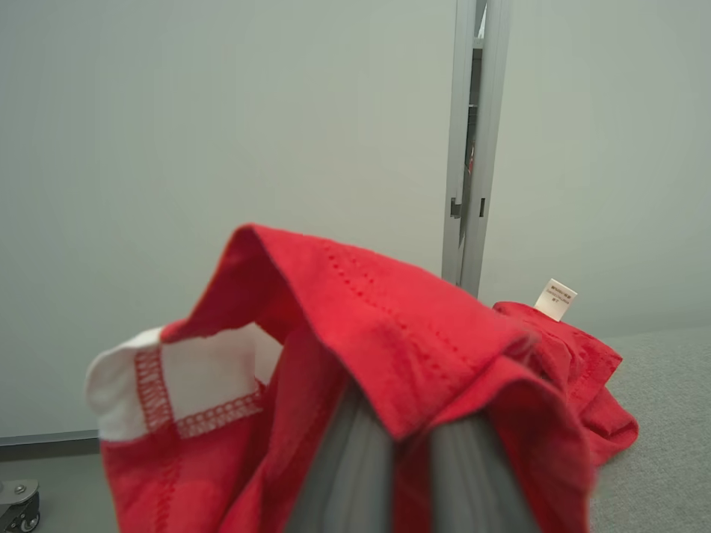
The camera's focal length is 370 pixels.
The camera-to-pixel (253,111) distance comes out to 58 cm.
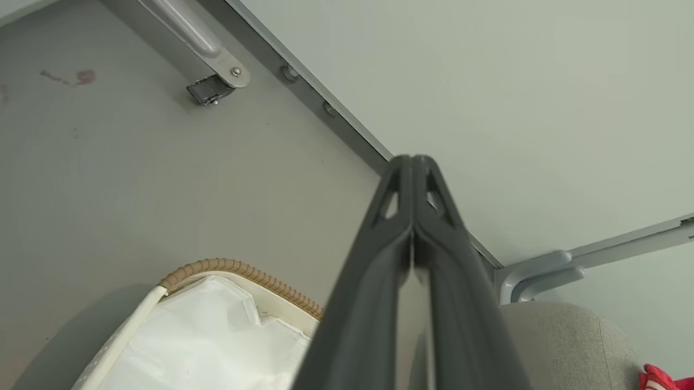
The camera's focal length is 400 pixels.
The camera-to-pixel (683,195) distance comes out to 66 cm.
